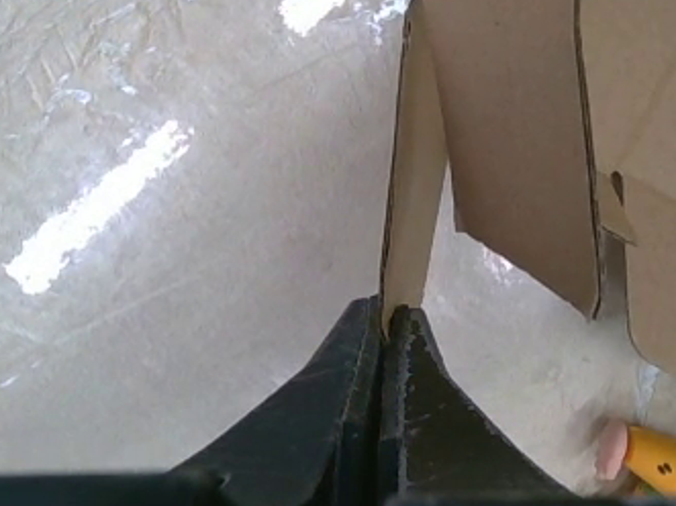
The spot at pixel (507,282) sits twenty-three centimetres from the camera.
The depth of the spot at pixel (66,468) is twenty-four centimetres.
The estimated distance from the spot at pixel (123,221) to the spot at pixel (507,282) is eleven centimetres.
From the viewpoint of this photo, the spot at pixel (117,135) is twenty-two centimetres away.
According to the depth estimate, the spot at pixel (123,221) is twenty-three centimetres from the camera.
